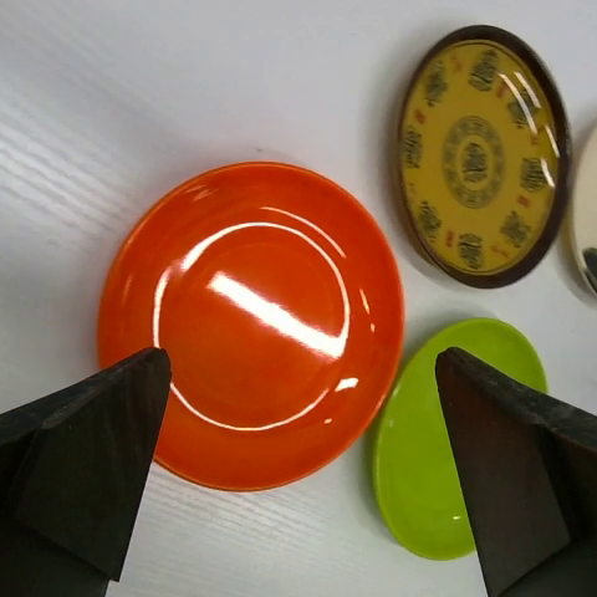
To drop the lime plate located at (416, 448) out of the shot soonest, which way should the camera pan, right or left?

Left.

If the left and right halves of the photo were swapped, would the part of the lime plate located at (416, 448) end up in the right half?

No.

